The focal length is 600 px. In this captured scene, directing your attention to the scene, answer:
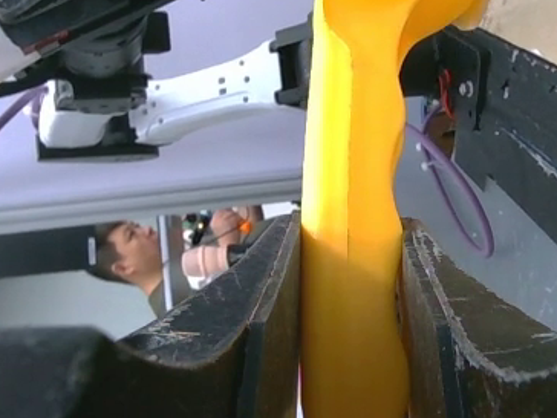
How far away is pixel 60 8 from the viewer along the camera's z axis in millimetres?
253

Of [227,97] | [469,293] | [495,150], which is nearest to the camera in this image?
[469,293]

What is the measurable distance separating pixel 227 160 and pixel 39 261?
51.1 cm

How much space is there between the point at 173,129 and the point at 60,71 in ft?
0.774

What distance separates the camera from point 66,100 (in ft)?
1.318

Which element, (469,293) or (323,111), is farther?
(323,111)

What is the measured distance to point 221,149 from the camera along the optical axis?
86.0 centimetres

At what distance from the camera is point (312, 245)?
12.5cm

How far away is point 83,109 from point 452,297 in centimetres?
36.8

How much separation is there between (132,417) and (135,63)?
374mm

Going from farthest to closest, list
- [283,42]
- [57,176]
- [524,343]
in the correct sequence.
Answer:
1. [57,176]
2. [283,42]
3. [524,343]

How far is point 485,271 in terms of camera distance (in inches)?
19.91

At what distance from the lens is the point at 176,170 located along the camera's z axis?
0.867 m

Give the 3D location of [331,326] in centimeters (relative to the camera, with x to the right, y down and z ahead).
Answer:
(1.0, 2.3, 11.9)

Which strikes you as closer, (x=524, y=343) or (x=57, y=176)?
(x=524, y=343)

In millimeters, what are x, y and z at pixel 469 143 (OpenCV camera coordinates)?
(165, -57, 505)

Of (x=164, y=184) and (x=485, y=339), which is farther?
(x=164, y=184)

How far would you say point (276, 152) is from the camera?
874mm

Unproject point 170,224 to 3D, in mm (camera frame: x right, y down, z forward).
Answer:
(-213, 29, 1252)

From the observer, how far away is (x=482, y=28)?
0.465 metres

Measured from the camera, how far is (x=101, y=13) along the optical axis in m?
0.262

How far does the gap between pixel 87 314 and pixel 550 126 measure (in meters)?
3.610

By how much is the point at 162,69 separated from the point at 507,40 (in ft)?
1.652
